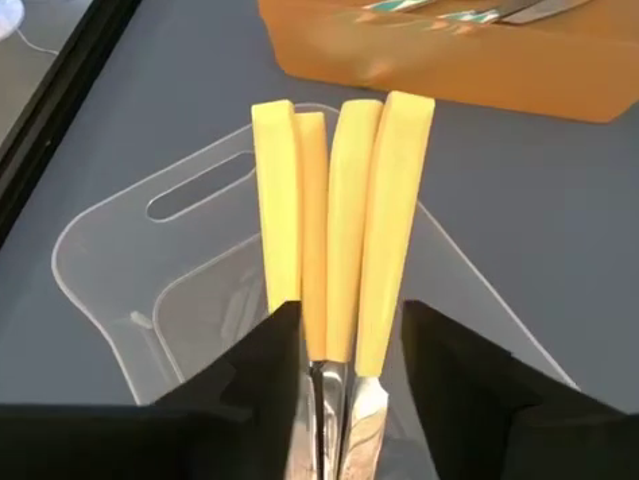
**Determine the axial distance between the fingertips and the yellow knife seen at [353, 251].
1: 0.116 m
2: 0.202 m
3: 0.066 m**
3

